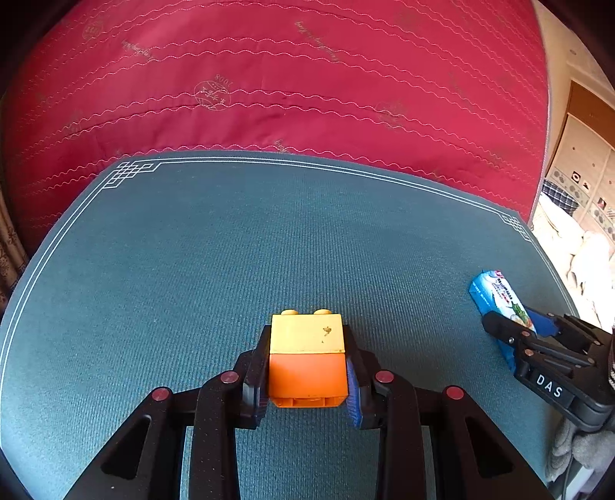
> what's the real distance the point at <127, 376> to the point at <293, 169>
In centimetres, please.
26.6 cm.
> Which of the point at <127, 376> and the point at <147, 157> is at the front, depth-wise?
The point at <127, 376>.
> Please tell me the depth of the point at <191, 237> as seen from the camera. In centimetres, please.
17.4 cm.
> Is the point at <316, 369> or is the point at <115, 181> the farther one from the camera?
The point at <115, 181>.
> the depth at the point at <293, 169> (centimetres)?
26.9 cm.
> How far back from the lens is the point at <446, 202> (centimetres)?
29.1 cm.
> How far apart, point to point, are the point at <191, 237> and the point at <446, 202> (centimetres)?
32.4 cm.
